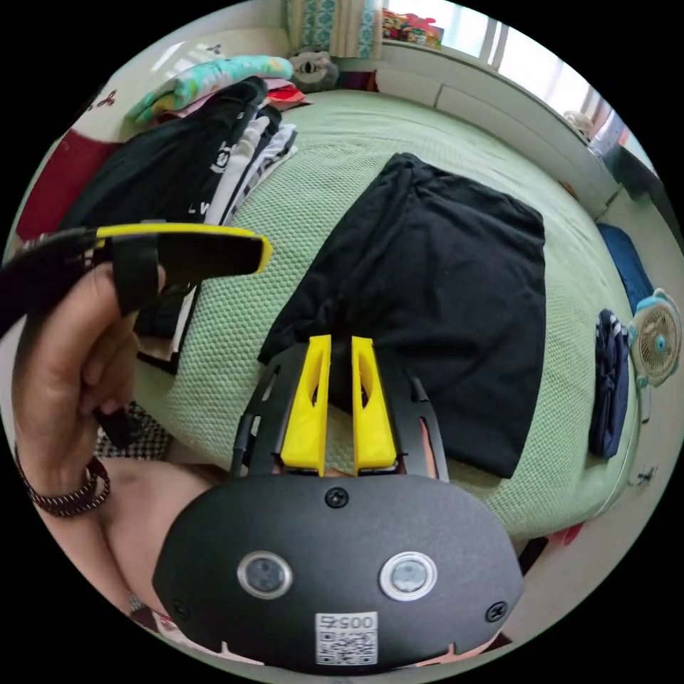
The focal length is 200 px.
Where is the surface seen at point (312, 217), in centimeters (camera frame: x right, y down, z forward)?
(-3.9, -15.6, 20.9)

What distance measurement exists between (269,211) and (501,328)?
1.001ft

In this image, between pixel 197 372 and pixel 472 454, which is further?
pixel 197 372

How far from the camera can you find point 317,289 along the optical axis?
0.593 feet

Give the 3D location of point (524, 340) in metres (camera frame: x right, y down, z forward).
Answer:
(0.202, -0.008, 0.170)

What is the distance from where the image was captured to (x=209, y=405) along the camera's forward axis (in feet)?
0.57

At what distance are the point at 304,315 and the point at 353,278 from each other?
55 mm

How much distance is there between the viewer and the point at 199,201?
0.13m

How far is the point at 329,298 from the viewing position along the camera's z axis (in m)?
0.18

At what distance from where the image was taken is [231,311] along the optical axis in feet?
0.62

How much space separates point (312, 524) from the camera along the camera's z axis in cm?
3.9

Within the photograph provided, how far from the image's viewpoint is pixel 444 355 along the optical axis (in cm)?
16.9

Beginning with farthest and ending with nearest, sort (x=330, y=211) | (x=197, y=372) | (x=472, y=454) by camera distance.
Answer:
(x=330, y=211) > (x=197, y=372) > (x=472, y=454)

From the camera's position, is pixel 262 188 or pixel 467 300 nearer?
pixel 467 300

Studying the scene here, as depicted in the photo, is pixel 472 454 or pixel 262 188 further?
pixel 262 188

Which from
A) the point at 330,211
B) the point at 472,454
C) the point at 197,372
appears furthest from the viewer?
the point at 330,211

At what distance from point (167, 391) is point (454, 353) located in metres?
0.32

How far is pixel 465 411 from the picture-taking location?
158 mm

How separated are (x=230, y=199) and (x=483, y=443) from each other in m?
0.37

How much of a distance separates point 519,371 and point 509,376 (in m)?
0.02

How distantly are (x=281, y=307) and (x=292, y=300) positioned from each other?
0.02 meters

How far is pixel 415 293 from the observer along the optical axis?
0.18 m

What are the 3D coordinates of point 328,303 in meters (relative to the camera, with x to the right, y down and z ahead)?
(-0.014, -0.039, 0.173)
